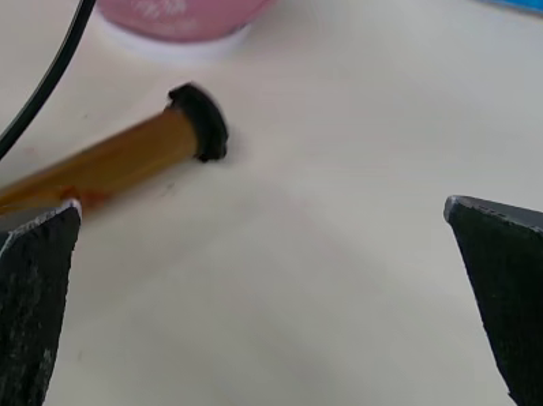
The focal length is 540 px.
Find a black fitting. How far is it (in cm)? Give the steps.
Location: (190, 100)
Opposite edges: (184, 84), (220, 158)
Size in the image = √((220 - 184)² + (158 - 84)²) = 82 px
Actual size ≈ 4.3 cm
Distance from the camera = focal length · actual size / size in the image = 540 · 4.3 / 82 = 28.3 cm
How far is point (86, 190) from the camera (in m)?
0.248
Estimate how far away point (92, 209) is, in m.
0.253
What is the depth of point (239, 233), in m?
0.268
